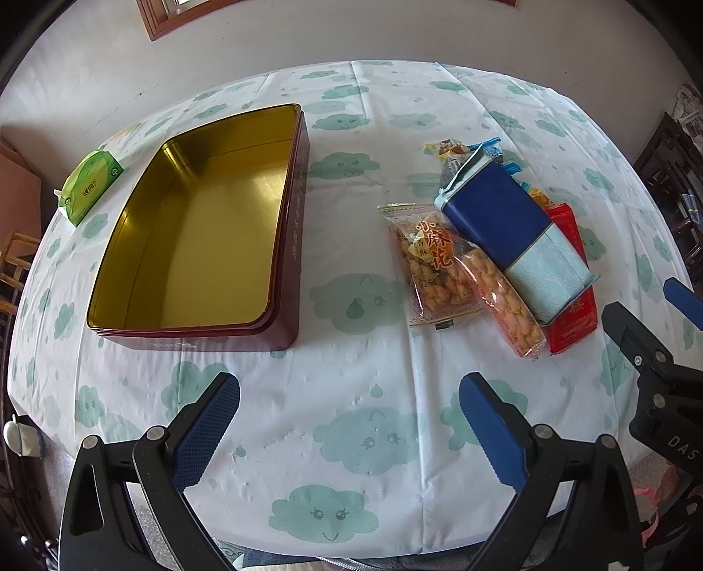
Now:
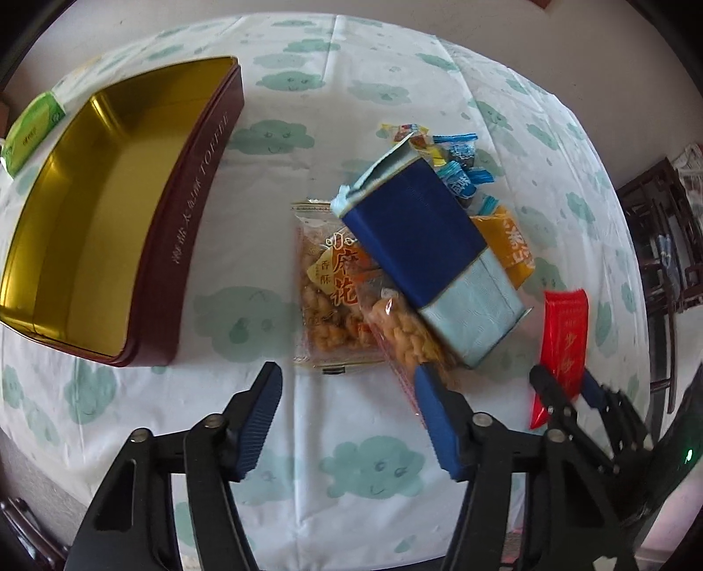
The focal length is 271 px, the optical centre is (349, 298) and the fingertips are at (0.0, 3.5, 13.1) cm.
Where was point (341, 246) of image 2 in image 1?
[428, 228]
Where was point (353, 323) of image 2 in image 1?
[451, 282]
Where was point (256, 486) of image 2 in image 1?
[381, 451]
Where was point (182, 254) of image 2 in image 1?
[297, 252]
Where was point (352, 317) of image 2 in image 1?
[450, 277]
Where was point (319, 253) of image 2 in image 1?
[413, 236]
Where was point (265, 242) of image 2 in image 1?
[363, 239]
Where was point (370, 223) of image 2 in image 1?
[461, 211]
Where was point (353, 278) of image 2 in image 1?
[444, 248]
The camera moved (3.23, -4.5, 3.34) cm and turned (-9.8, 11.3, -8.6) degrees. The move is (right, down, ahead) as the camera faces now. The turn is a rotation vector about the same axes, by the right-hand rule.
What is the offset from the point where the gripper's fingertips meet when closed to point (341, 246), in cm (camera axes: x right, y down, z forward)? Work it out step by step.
Match in image 1: (428, 228)
Lens distortion: small
With the camera's turn undone = (428, 228) rotated by (9.8, -11.3, 8.6) degrees = (388, 189)
Parallax in y = 189 − 246 = -57 px
Pixels from centre = 189 − 298 = -109 px
Depth = (focal length × move down − pixels from centre × move ahead) / parallax = (271 × (-4.5) − (-109) × 3.34) / (-57) = (-1219.5 − (-364.06)) / (-57) = -855.44 / (-57) = 15.0 cm
Right of the camera = (x − centre x) × depth / focal length = (341 − 349) × 15.0 / 271 = -0.4 cm
Down from the camera = (y − centre y) × depth / focal length = (246 − 298) × 15.0 / 271 = -2.9 cm
From the fingertips = (right, down, depth) − fingertips = (-0.4, -2.9, 15.0) − (0.0, 3.5, 13.1) = (-0.4, -6.4, 1.9) cm
Is that point where the fingertips would close? no
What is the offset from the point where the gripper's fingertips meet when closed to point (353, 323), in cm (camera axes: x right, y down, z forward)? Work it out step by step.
Match in image 1: (451, 282)
Lens distortion: small
With the camera's turn undone = (451, 282) rotated by (9.8, -11.3, 8.6) degrees = (400, 248)
Parallax in y = 248 − 323 = -75 px
Pixels from centre = 248 − 298 = -50 px
Depth = (focal length × move down − pixels from centre × move ahead) / parallax = (271 × (-4.5) − (-50) × 3.34) / (-75) = (-1219.5 − (-167)) / (-75) = -1052.5 / (-75) = 14.0 cm
Right of the camera = (x − centre x) × depth / focal length = (353 − 349) × 14.0 / 271 = 0.2 cm
Down from the camera = (y − centre y) × depth / focal length = (323 − 298) × 14.0 / 271 = 1.3 cm
From the fingertips = (right, down, depth) − fingertips = (0.2, 1.3, 14.0) − (0.0, 3.5, 13.1) = (0.2, -2.2, 0.9) cm
Is that point where the fingertips would close? no
